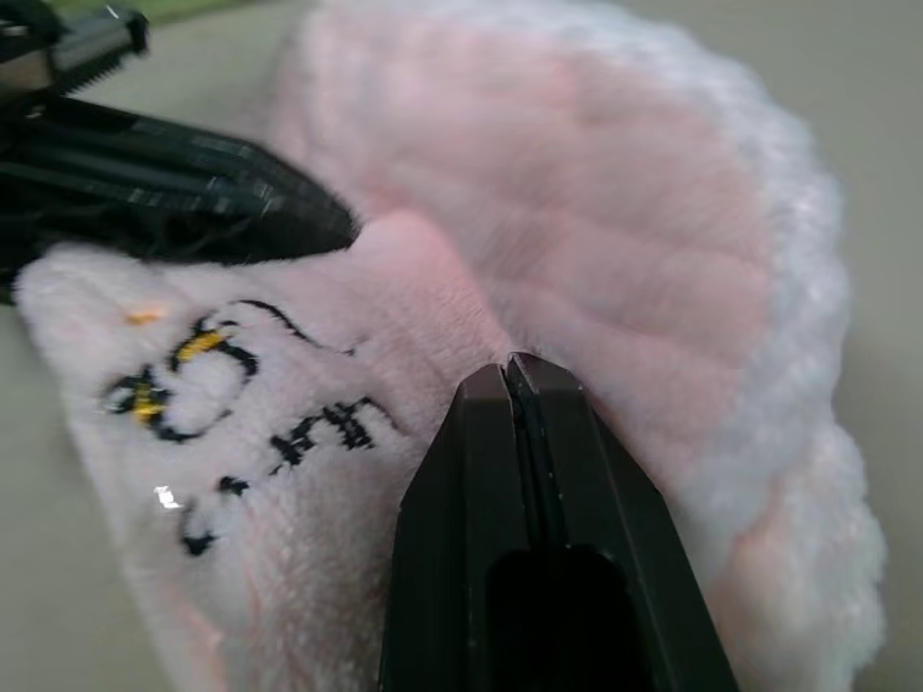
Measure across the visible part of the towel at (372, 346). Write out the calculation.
Physical size ≈ 12.2 cm
Endpoints: (39, 346), (841, 346)
Size in the image = 841 - 39 = 802 px
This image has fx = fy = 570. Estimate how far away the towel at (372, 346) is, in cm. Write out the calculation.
Depth = focal length × physical size / size in the image = 570 × 12.2 / 802 = 8.7 cm
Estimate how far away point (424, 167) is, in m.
0.113
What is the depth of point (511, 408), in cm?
7.2
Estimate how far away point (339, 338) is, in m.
0.100
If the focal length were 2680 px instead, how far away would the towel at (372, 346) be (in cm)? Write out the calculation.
Depth = focal length × physical size / size in the image = 2680 × 12.2 / 802 = 40.8 cm
